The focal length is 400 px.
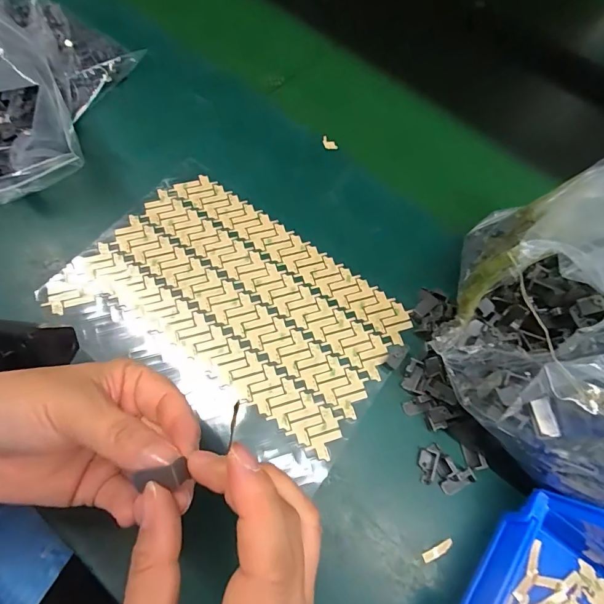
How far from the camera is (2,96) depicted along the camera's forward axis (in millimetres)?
357

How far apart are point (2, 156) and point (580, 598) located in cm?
51.6

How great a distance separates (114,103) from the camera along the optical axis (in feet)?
1.259

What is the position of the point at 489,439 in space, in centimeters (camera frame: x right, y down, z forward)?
(12.8, 9.4, 27.4)

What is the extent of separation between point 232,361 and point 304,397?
0.189 ft

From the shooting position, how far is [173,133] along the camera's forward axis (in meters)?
0.369

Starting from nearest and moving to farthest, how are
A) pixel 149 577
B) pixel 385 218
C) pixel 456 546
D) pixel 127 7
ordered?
pixel 149 577, pixel 456 546, pixel 385 218, pixel 127 7

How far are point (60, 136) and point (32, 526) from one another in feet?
0.967

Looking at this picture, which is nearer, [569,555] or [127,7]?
[569,555]

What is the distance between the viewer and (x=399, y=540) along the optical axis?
0.255 m

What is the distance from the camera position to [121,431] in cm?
17.0

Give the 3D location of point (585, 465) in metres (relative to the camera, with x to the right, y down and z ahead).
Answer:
(0.143, 0.083, 0.203)

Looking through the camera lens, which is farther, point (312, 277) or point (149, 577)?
point (312, 277)

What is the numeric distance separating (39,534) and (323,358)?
0.787 feet

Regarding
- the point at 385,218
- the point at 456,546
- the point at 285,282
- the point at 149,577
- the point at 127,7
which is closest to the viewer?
the point at 149,577

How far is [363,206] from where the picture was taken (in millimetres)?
353

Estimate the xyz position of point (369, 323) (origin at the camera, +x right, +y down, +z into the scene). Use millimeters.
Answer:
(52, 17, 311)

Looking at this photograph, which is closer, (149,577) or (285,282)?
(149,577)

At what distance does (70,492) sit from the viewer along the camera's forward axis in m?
0.195

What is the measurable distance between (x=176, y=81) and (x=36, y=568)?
41.5cm

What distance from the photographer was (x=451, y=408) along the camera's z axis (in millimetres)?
277

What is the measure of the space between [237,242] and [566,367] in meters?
0.239

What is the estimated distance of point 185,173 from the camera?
352 millimetres
